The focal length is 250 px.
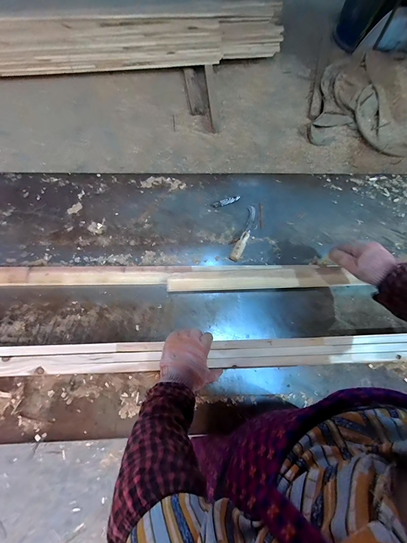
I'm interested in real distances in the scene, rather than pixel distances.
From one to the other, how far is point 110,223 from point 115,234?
1.42 inches

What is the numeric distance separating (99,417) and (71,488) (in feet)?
3.09

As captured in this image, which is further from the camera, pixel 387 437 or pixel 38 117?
pixel 38 117

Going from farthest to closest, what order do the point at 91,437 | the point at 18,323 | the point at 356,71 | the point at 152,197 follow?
1. the point at 356,71
2. the point at 152,197
3. the point at 18,323
4. the point at 91,437

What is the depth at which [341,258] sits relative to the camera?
0.54m

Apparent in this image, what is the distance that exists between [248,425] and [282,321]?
26.4 centimetres

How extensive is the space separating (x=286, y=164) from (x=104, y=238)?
1.44 m

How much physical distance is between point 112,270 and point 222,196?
0.37m

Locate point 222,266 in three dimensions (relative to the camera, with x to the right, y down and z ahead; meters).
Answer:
(0.051, -0.014, 0.666)

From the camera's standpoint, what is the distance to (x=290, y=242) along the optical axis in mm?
694

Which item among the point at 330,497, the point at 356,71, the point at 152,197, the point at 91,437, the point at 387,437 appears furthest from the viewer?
the point at 356,71

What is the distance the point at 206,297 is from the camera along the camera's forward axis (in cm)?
63.1

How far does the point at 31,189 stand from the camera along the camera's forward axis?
735 millimetres

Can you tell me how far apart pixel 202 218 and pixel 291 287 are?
0.999ft

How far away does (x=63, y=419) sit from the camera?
52.7cm

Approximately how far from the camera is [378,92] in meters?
1.77

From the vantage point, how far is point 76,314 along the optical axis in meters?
0.61

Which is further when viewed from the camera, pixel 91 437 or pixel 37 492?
pixel 37 492

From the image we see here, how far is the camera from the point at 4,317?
23.69 inches

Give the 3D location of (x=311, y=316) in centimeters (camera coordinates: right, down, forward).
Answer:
(26.4, 10.9, 61.8)

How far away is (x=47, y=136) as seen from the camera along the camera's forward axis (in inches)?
76.28

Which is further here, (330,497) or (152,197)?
(152,197)

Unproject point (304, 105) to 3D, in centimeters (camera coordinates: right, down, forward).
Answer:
(84.5, -138.5, 212.1)
